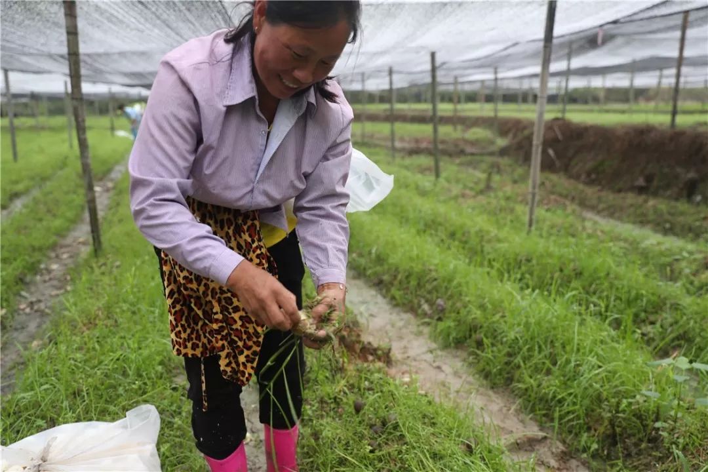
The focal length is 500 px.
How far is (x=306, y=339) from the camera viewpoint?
1.39m

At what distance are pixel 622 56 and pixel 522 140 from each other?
4.26m

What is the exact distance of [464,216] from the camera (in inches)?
215

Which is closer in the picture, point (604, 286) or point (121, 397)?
point (121, 397)

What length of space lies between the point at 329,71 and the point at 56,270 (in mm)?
4321

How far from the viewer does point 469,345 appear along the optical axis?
10.4 ft

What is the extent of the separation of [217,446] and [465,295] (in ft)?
7.51

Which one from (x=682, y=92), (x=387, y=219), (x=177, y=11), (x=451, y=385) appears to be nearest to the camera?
(x=451, y=385)

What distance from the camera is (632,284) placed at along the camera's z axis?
11.5 feet

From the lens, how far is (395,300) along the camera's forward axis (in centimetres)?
387

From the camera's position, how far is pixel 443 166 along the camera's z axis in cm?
1055

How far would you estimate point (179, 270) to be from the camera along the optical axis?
52.4 inches

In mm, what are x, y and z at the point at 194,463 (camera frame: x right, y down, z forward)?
(-626, 893, 1973)

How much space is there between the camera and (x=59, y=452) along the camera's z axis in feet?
5.07

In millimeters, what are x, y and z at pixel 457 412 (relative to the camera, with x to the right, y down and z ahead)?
(458, 784, 2234)

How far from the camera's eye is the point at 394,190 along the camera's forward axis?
7.07 m

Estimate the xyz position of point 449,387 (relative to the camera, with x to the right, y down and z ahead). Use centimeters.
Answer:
(50, 79, 262)

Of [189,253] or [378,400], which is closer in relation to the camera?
[189,253]

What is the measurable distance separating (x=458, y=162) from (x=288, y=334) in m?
10.3

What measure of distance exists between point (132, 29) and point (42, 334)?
302cm

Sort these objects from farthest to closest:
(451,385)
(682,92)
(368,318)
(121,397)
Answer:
(682,92), (368,318), (451,385), (121,397)

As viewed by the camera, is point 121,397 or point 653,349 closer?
point 121,397

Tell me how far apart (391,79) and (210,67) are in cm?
925
